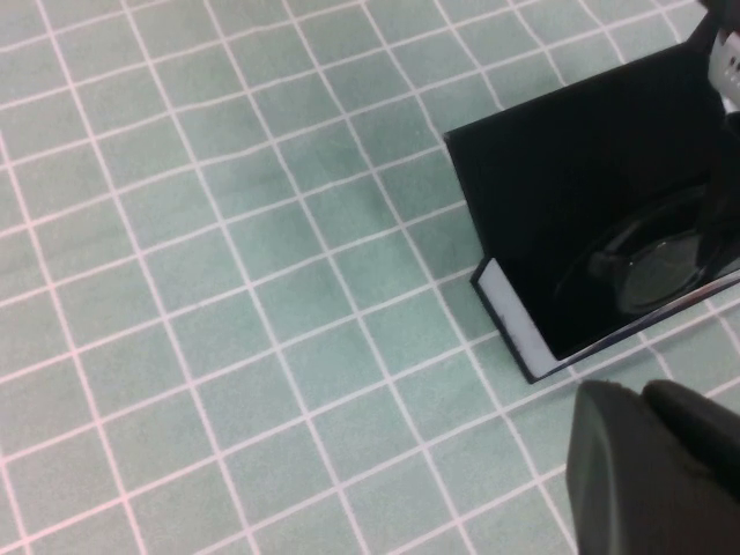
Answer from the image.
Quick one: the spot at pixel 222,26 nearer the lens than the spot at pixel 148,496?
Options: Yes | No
No

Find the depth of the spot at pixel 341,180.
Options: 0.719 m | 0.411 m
0.411 m

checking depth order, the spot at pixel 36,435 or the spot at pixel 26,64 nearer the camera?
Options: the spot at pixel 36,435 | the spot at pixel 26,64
the spot at pixel 36,435

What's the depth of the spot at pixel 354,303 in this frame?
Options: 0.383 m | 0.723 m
0.383 m

